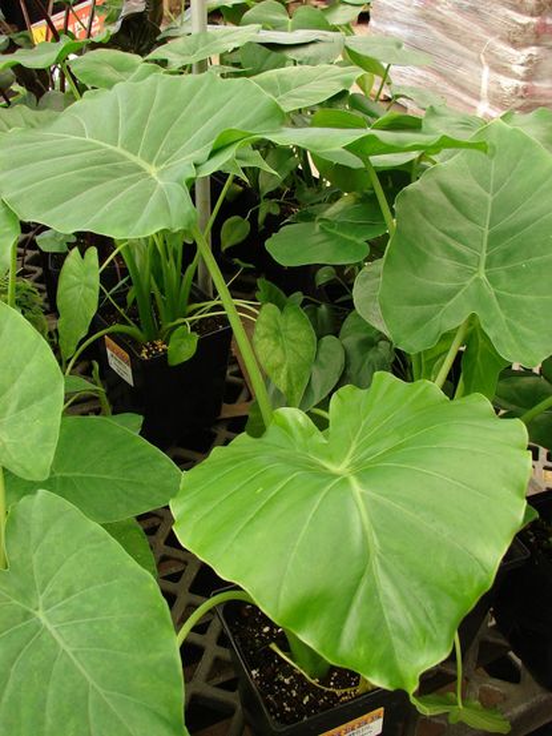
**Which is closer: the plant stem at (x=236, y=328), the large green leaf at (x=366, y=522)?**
The large green leaf.

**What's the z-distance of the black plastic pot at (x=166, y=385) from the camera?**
Approximately 1450 mm.

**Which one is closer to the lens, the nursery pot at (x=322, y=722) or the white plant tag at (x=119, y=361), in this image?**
The nursery pot.

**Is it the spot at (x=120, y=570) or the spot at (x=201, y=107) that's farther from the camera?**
The spot at (x=201, y=107).

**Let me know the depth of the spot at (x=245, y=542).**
Approximately 862 mm.

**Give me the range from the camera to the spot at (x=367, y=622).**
Approximately 810 mm.

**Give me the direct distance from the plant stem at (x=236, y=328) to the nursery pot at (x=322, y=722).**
Approximately 384 mm.

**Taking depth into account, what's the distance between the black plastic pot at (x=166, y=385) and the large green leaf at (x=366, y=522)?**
Approximately 641 mm.

